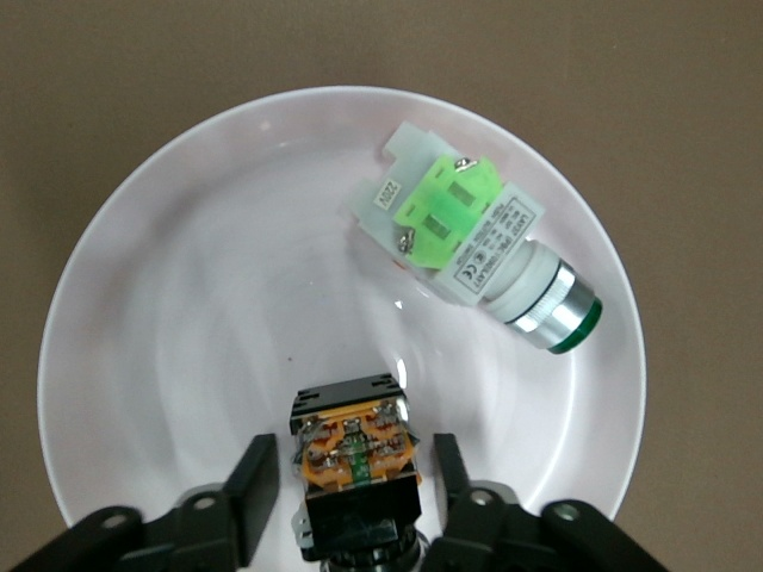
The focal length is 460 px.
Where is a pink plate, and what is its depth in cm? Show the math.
Location: (179, 297)
Endpoints: (38, 376), (627, 275)
Size in pixels = √((627 - 38)² + (376 - 275)²) = 598 px
Real size ≈ 17.8 cm
Depth = focal length × real size / size in pixels = 460 × 17.8 / 598 = 13.7 cm
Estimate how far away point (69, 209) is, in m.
0.148
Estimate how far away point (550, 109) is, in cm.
16.2
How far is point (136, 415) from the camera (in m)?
0.148
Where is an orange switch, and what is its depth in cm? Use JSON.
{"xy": [354, 460], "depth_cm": 12.8}
